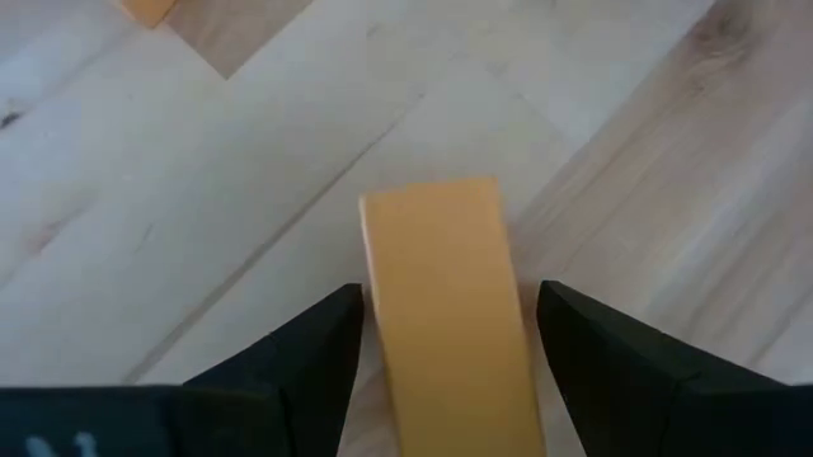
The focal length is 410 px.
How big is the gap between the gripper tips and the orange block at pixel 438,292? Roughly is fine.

roughly 2 cm

